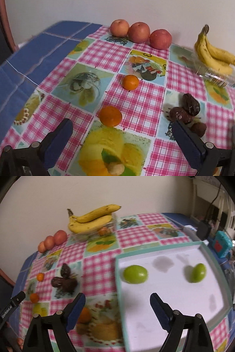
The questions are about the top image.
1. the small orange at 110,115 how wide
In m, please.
0.04 m
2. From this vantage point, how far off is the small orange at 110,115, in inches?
8 in
